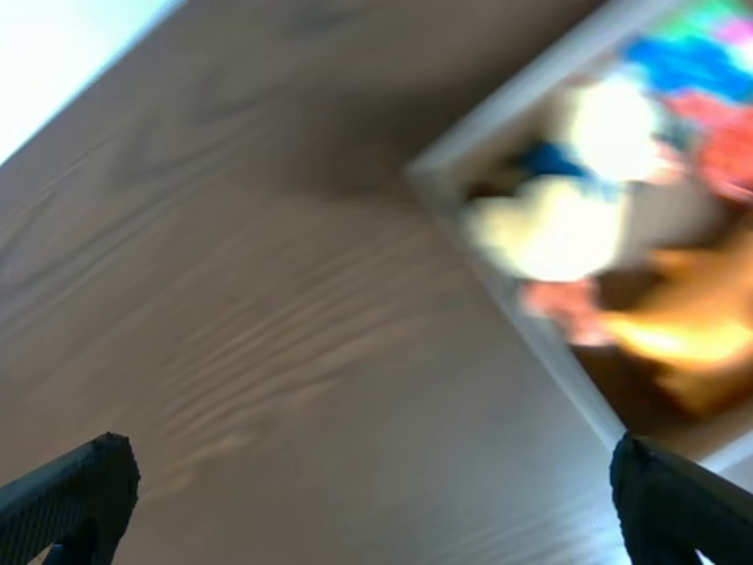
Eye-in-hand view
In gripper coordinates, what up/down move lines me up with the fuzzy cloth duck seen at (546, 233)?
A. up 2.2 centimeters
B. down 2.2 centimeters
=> B
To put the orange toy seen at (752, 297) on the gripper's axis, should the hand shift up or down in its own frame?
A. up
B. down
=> B
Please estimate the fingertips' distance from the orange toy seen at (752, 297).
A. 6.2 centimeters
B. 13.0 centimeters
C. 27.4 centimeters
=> C
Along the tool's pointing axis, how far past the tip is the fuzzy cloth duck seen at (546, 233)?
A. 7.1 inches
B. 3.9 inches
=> A
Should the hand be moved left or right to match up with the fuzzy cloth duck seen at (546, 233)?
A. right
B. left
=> A
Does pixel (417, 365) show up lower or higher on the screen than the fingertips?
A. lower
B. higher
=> B
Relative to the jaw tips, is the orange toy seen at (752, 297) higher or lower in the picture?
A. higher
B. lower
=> A
